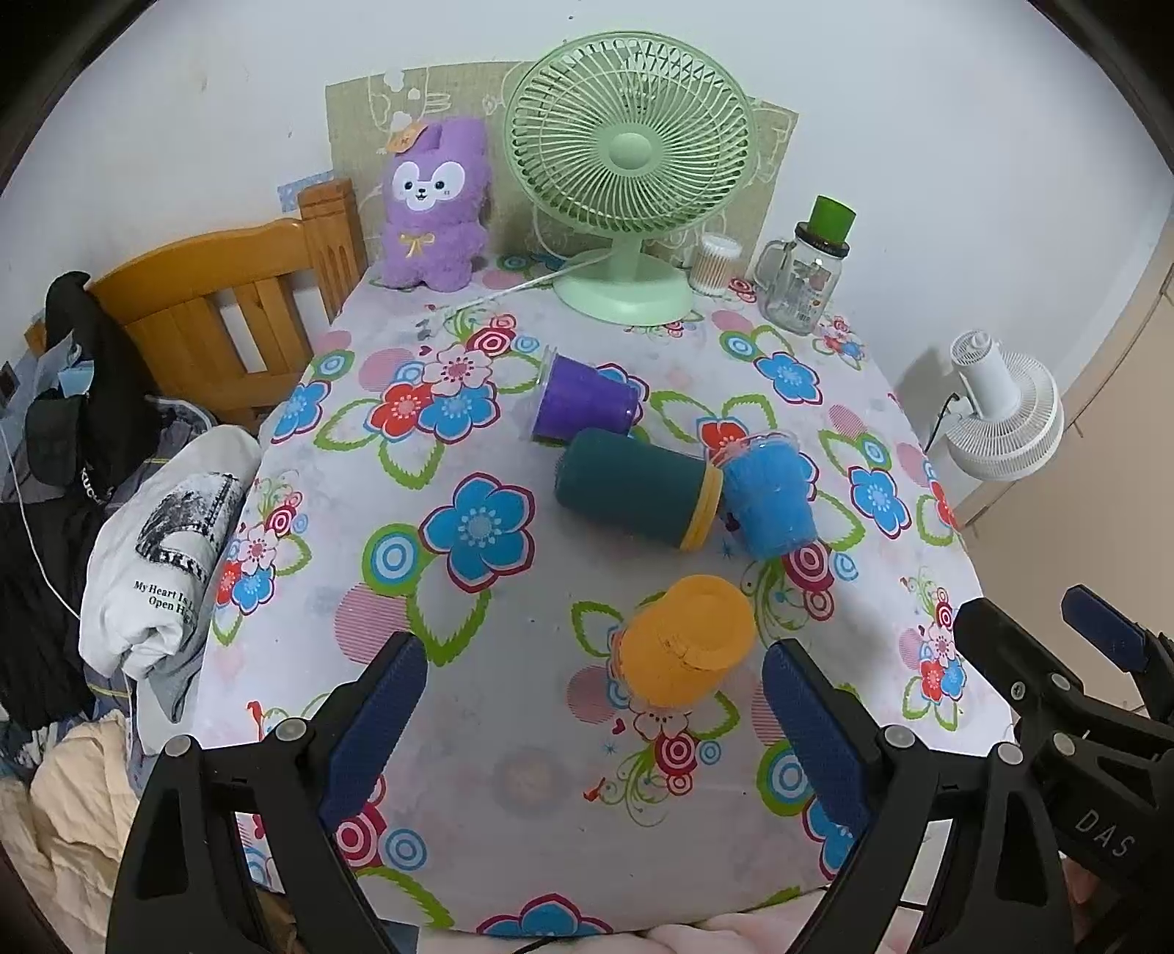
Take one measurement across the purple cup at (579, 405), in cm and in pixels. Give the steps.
Actual span ≈ 7.7 cm
Opposite edges: (541, 396), (638, 420)
Span in the image = √((638 - 541)² + (420 - 396)²) = 100 px
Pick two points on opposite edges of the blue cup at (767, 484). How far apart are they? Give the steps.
Actual span ≈ 9.0 cm
Opposite edges: (765, 435), (772, 559)
Span in the image = √((772 - 765)² + (559 - 435)²) = 124 px
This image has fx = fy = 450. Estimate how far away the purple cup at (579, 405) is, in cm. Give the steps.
Distance = focal length × actual span / span in the image = 450 × 7.7 / 100 = 34.6 cm
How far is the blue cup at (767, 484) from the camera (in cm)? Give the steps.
Distance = focal length × actual span / span in the image = 450 × 9.0 / 124 = 32.7 cm
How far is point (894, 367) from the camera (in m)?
0.740
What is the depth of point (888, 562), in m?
0.347
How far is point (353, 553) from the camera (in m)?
0.302
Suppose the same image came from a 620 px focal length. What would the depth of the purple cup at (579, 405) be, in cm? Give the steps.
Distance = focal length × actual span / span in the image = 620 × 7.7 / 100 = 47.7 cm
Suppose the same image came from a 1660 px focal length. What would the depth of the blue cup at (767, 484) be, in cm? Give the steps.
Distance = focal length × actual span / span in the image = 1660 × 9.0 / 124 = 120.5 cm
